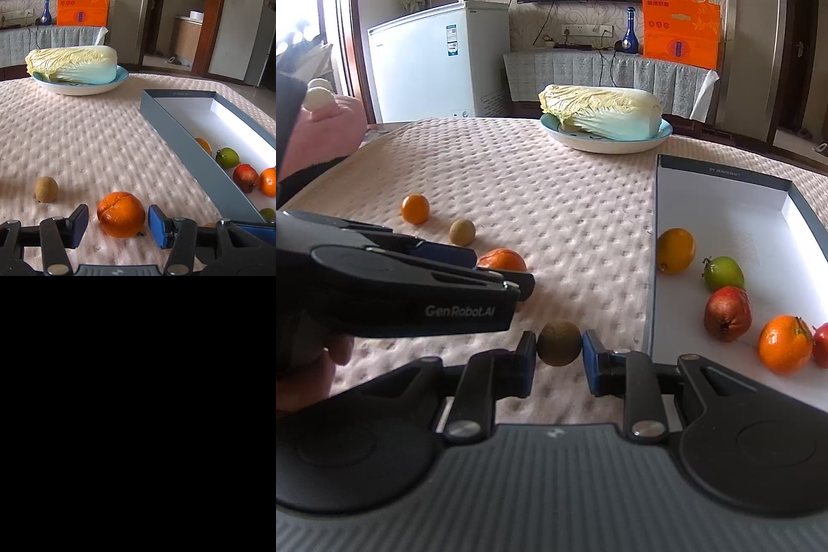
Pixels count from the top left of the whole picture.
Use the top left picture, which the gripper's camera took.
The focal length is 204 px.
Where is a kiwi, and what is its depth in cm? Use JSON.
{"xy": [46, 189], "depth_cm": 17.3}
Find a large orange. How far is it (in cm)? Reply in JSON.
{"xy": [121, 215], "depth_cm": 13.9}
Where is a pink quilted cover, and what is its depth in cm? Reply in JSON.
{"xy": [64, 132], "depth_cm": 27.1}
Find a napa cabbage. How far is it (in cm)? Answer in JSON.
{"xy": [72, 62], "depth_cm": 35.5}
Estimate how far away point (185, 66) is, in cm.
271.2
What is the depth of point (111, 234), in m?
0.143
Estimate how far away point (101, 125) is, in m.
0.294
